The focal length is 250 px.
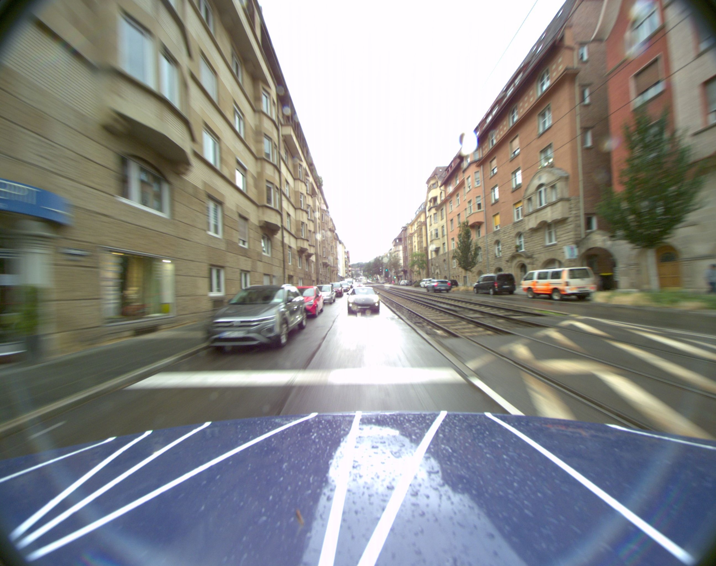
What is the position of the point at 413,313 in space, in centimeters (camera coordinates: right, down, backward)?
(265, 133, -1224)

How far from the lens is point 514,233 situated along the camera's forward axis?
26.3 meters

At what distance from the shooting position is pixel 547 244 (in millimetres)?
21778

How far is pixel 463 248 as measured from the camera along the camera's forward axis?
2941 centimetres

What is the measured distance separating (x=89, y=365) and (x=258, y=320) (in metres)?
3.48

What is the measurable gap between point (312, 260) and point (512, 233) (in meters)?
24.5

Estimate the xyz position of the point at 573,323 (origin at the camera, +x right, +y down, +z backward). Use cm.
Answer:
(672, 119, -790)

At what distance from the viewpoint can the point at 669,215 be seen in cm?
1031

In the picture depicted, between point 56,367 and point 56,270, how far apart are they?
2.06 m

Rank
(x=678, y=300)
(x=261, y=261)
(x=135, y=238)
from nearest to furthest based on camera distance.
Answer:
(x=135, y=238) < (x=678, y=300) < (x=261, y=261)

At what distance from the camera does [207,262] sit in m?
10.9

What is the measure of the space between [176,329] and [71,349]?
3233 mm

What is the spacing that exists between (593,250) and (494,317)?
49.6 ft

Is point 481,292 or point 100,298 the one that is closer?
point 100,298

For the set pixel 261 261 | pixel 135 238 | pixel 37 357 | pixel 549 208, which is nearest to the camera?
pixel 37 357

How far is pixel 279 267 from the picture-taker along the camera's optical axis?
20729mm

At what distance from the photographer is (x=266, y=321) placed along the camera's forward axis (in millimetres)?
5746

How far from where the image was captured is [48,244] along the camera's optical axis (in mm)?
5197

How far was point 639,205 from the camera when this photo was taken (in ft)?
35.9

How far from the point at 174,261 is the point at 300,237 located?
61.0 feet

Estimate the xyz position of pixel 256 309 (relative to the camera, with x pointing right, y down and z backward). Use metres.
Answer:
(-2.68, 0.60, -6.51)

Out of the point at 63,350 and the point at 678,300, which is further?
the point at 678,300

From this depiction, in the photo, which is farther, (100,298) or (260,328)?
(100,298)
